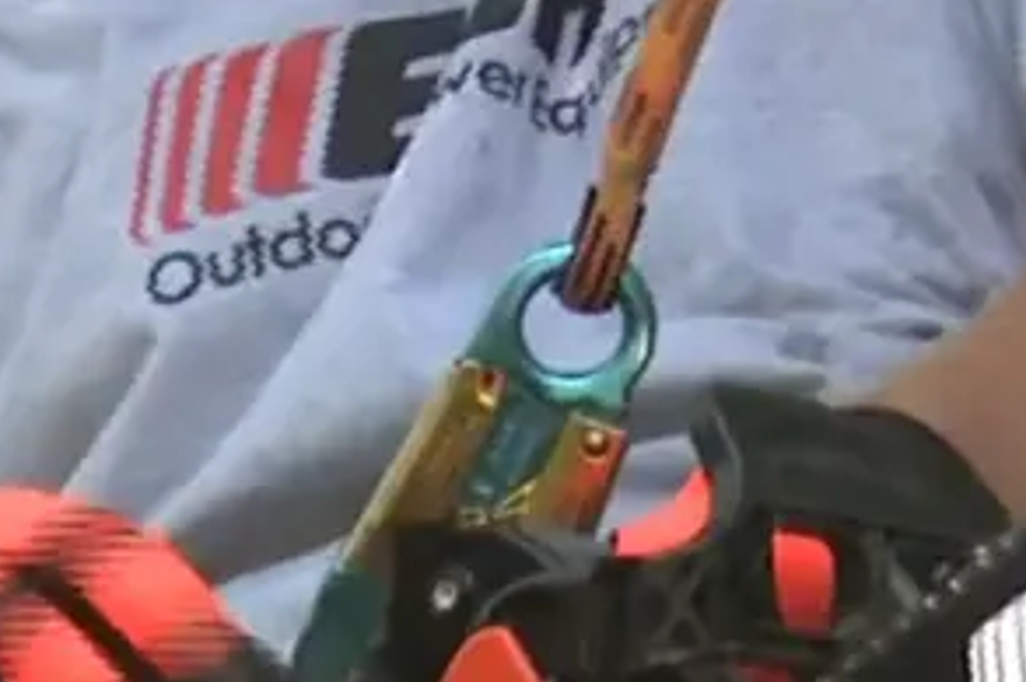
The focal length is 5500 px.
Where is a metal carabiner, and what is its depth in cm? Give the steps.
Pixel: (488, 452)
Opposite edges: (295, 676), (646, 281)
Span in pixels = √((646 - 295)² + (676 - 281)²) = 528 px
Real span ≈ 13.2 cm
Distance = focal length · real span / span in pixels = 5500 · 13.2 / 528 = 137.5 cm
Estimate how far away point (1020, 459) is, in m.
1.434
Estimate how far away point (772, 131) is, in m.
1.643
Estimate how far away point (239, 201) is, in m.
1.711
